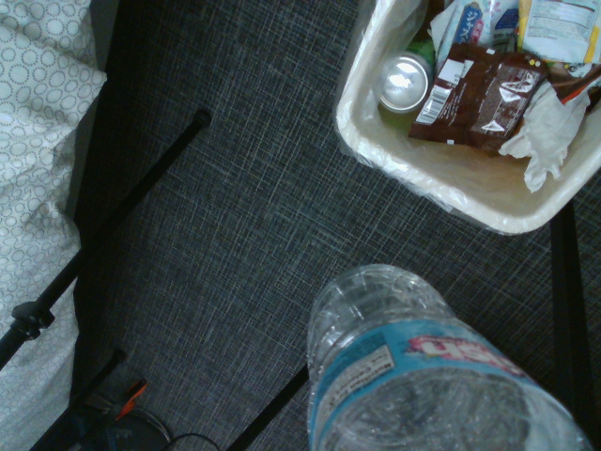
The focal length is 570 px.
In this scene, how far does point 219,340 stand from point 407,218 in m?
0.377

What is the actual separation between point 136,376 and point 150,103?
0.509m

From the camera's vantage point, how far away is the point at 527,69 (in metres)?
0.394

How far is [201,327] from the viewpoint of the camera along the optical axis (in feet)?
2.903

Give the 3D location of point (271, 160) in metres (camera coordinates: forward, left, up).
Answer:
(0.701, 0.037, 0.075)

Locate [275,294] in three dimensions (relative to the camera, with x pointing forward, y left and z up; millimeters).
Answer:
(801, 36, -104)

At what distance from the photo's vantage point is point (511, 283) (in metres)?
0.683

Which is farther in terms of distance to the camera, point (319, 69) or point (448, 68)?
point (319, 69)

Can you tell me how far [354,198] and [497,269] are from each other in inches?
7.41

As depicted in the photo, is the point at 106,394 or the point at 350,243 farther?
the point at 106,394

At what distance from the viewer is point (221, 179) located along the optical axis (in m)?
0.739

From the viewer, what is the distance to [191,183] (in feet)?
2.483

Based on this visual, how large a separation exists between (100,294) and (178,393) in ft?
0.708

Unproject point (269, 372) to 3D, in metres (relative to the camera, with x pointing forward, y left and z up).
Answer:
(0.881, 0.049, -0.235)

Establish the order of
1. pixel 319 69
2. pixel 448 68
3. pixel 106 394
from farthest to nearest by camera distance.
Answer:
pixel 106 394, pixel 319 69, pixel 448 68

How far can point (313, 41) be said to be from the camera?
61.5 cm

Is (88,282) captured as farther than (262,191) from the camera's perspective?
Yes

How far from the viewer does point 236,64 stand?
0.655 metres

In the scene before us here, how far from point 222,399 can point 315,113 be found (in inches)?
21.02

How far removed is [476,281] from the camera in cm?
69.4

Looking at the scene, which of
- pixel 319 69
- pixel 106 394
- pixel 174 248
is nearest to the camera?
pixel 319 69

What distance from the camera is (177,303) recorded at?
87.6cm

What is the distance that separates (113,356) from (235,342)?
0.248 m
